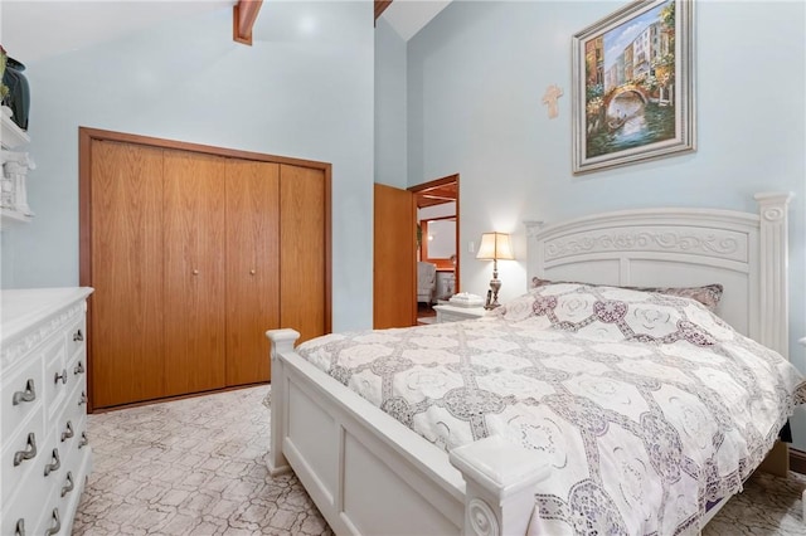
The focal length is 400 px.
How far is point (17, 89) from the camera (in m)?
2.031
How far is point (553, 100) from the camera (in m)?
3.010
